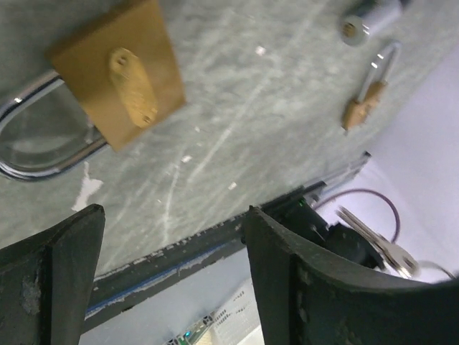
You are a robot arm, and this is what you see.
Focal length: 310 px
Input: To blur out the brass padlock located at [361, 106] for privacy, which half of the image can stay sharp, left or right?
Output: left
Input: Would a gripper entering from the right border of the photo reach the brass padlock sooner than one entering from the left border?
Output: yes
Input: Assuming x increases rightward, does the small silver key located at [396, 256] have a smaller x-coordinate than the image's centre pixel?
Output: no
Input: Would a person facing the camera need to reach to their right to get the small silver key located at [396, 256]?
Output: no
